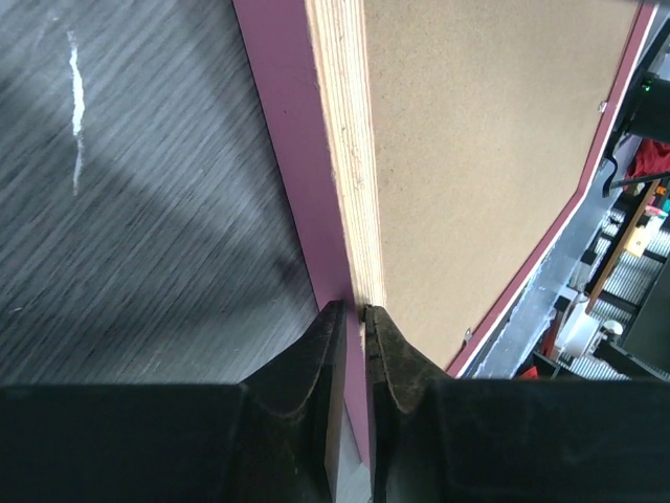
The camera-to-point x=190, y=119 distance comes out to 92 mm.
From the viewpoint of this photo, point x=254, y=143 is 108 mm away.
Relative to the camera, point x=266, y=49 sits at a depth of 92 mm.
